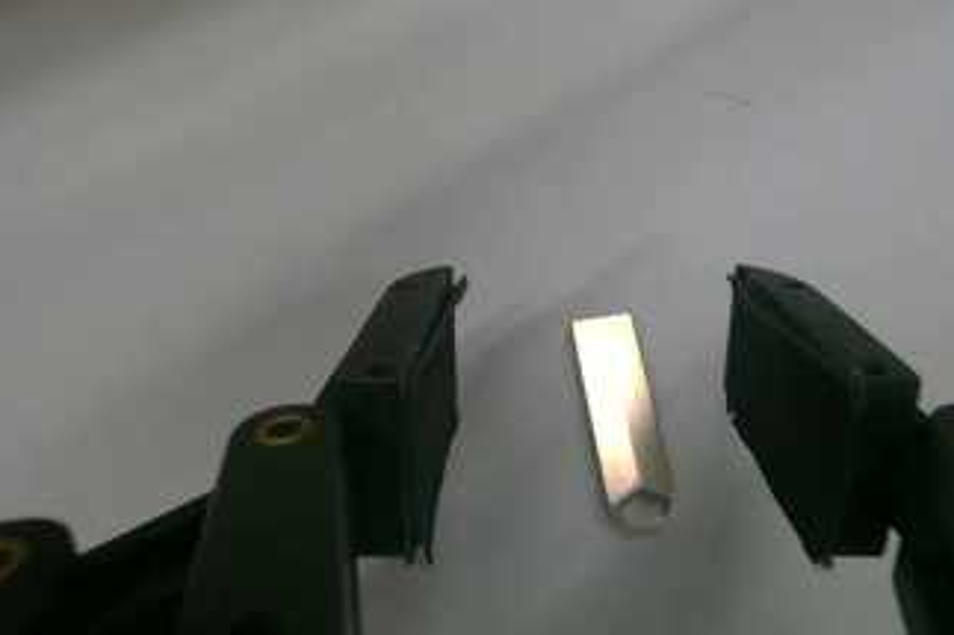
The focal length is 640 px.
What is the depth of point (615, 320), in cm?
12.4
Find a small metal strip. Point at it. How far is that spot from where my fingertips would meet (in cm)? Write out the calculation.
Where the fingertips would meet: at (580, 323), depth ~ 11.4 cm
Small metal strip: at (636, 476), depth ~ 11.2 cm
Forward = object depth - fingertip depth = 11.2 - 11.4 = -0.2 cm
Right of the fingertips ~ 1.0 cm
Down from the fingertips ~ 2.7 cm
Straight-line distance = sqrt(forward**2 + right**2 + down**2) = sqrt((-0.2)**2 + 1.0**2 + 2.7**2) = 2.9 cm
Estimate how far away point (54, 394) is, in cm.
11.4
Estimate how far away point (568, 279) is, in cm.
12.8
